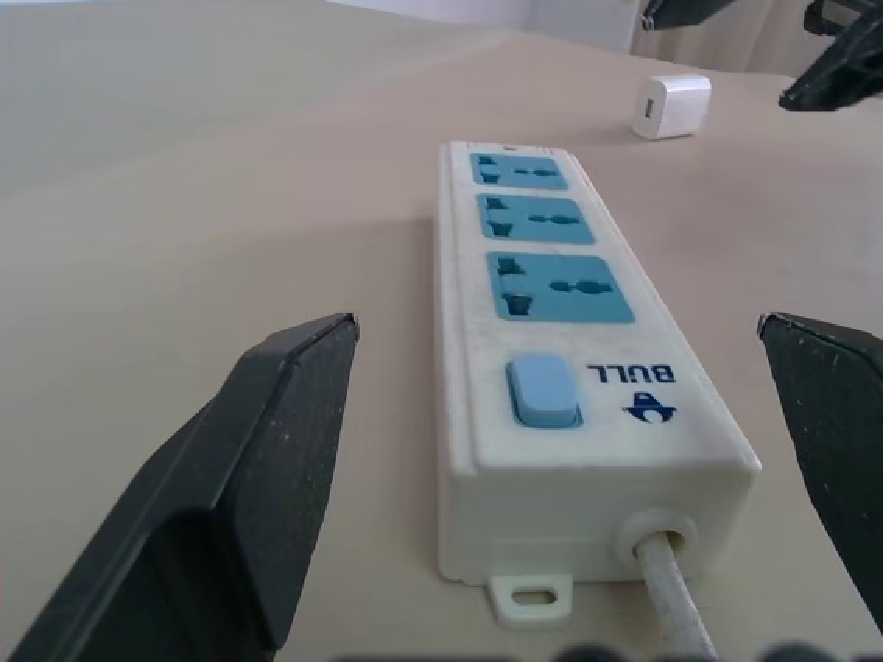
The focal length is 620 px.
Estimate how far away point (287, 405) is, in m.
0.07
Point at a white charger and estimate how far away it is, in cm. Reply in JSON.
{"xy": [671, 108], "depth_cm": 39.3}
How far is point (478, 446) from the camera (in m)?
0.11
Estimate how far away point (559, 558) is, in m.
0.12
